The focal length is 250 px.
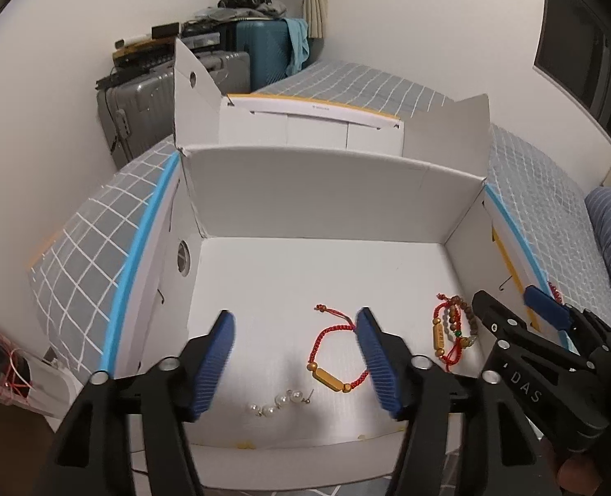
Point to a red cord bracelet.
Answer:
[333,357]

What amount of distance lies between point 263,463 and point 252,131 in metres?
0.45

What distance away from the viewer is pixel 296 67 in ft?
2.64

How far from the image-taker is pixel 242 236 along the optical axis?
283mm

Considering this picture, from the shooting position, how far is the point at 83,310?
195mm

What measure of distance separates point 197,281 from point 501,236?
13.01 inches

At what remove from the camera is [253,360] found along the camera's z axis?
0.20 m

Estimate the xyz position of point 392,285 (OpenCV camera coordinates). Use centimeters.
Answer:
(9.8, 4.1, 27.1)

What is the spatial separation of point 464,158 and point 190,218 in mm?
341

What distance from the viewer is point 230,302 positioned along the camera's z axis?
0.23 m

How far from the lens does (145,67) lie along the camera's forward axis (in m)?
0.43

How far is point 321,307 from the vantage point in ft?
0.79

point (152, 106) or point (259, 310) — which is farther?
point (152, 106)

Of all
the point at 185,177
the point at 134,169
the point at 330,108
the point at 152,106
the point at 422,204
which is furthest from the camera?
the point at 152,106

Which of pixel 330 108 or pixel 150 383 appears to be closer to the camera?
pixel 150 383

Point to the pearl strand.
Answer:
(281, 403)

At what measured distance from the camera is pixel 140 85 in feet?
1.26

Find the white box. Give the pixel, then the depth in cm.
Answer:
(321, 198), 24.9 cm

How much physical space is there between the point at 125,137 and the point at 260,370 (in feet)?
2.08

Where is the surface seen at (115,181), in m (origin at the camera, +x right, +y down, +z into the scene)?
(-0.310, -0.112, 0.319)
